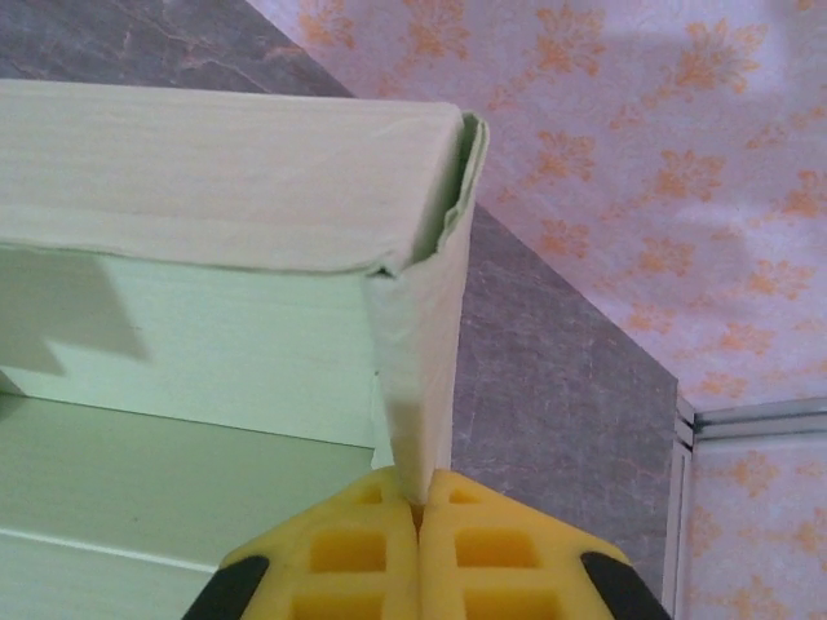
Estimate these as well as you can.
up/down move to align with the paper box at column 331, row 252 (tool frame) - 2 inches up
